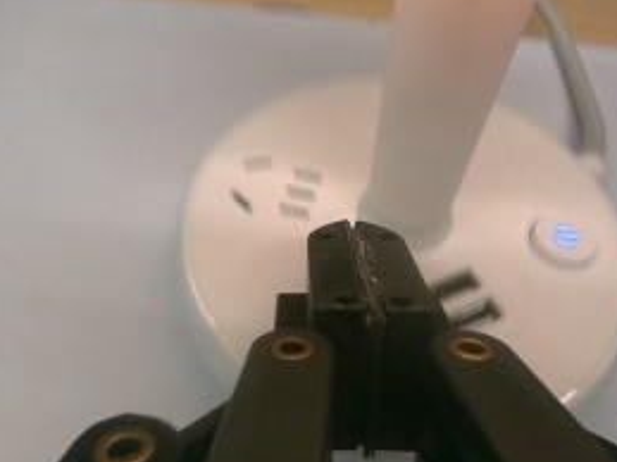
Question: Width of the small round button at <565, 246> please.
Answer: 0.7 in.

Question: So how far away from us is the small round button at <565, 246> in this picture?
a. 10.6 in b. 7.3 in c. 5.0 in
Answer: c

